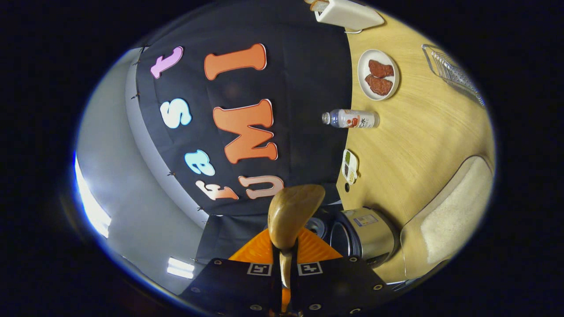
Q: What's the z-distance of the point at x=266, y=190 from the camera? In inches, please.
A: 37.3
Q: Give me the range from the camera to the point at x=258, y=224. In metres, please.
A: 1.043
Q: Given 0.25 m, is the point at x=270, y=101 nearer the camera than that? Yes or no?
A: No
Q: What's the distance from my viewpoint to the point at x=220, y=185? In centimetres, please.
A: 91.8
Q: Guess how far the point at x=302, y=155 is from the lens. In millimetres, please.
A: 768
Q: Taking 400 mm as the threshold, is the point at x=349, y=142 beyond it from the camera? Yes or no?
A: Yes
